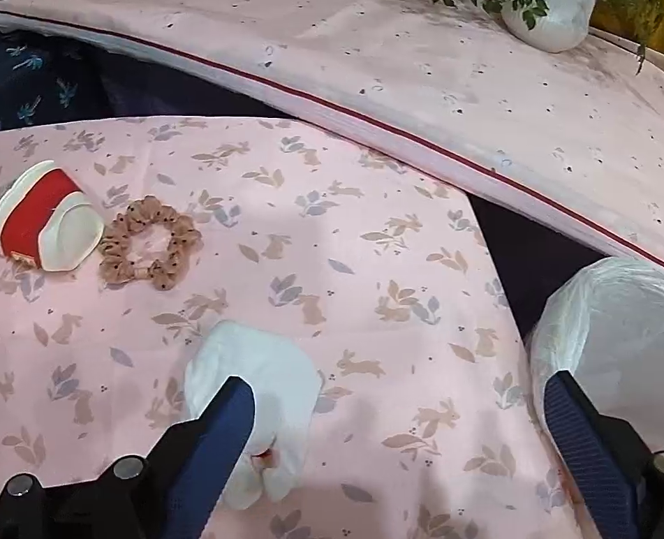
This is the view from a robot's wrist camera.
how far is the spot at pixel (185, 307) from the desk at (395, 253) in real life
(Unit: mm) Tell me briefly.
156 mm or so.
farther from camera: the desk at (395, 253) than the spot at pixel (155, 408)?
Yes.
I need to know which is nearer the camera, the spot at pixel (484, 412) or the spot at pixel (662, 440). Tell me briefly.
Should be the spot at pixel (484, 412).
How far away from the viewer does the spot at pixel (479, 480) sit in mm? Tell me briefly.
About 223 mm.
Could you work out the distance between the spot at pixel (553, 447) and the spot at pixel (503, 204) in mm? Tell me briefly.
Estimated: 222 mm.
